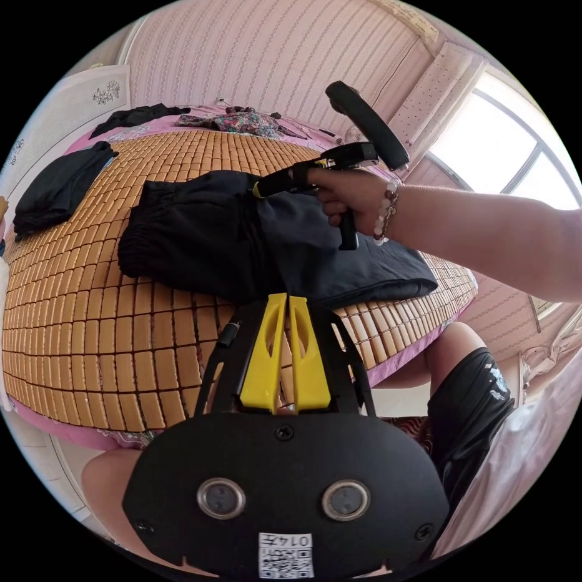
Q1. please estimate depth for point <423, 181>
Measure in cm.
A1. Approx. 131.3 centimeters

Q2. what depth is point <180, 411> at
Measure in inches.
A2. Approx. 4.6 inches

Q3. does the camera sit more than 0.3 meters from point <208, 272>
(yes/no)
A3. No

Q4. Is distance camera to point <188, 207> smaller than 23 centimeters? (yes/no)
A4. Yes

